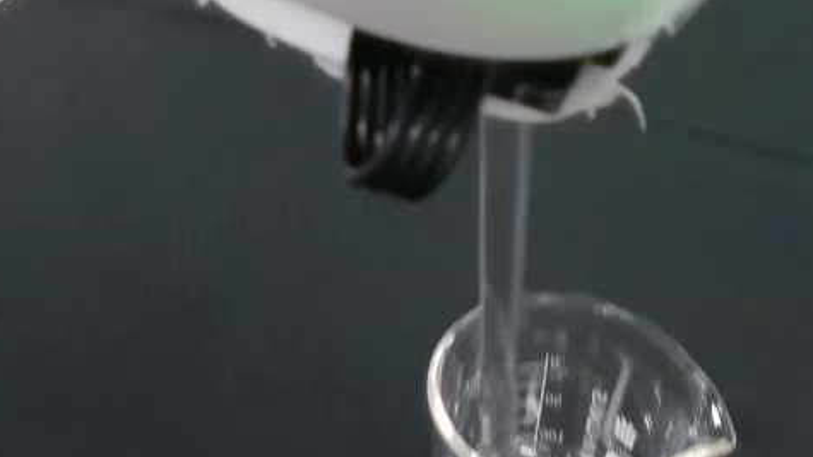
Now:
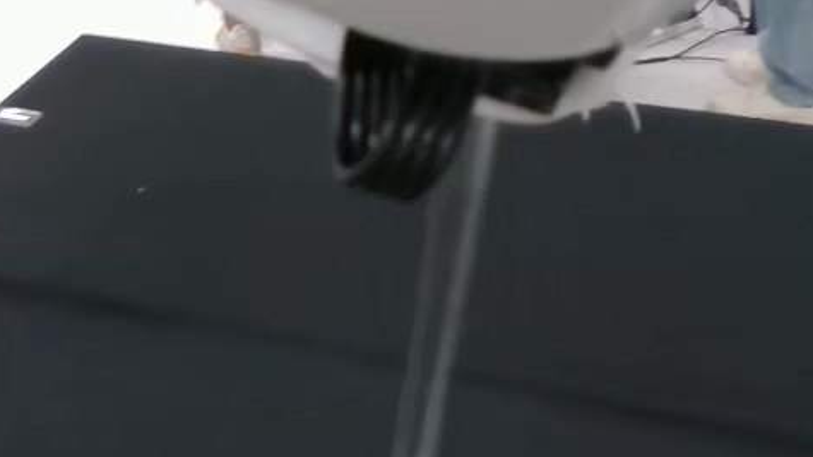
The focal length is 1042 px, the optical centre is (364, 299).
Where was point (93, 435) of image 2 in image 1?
[331, 180]
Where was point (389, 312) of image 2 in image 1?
[674, 77]
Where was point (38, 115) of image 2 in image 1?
out of view
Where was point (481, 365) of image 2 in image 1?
[793, 141]
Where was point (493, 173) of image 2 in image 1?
out of view
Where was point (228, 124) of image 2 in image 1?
out of view
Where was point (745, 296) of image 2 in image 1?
out of view
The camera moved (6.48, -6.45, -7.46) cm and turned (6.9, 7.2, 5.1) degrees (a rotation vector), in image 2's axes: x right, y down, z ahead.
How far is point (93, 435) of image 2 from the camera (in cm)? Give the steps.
In image 1: (331, 180)
Lens distortion: small
Corrected for the turn = (331, 180) rotated by (-6.9, -7.2, -5.1) degrees = (194, 315)
Shift in y = 315 - 435 = -120 px
Pixels from centre = 315 - 299 = 16 px
Depth = (focal length * move down - pixels from centre * move ahead) / shift = (1042 * (-6.45) - 16 * (-7.46)) / (-120) = (-6720.9 - (-119.36)) / (-120) = -6601.54 / (-120) = 55.0 cm
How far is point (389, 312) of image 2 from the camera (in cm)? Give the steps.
In image 1: (674, 77)
Lens distortion: small
Corrected for the turn = (674, 77) rotated by (-6.9, -7.2, -5.1) degrees = (517, 190)
Shift in x = 517 - 389 = 128 px
Pixels from centre = 517 - 364 = 153 px
Depth = (focal length * move right - pixels from centre * move ahead) / shift = (1042 * 6.48 - 153 * (-7.46)) / 128 = (6752.16 - (-1141.38)) / 128 = 7893.54 / 128 = 61.7 cm
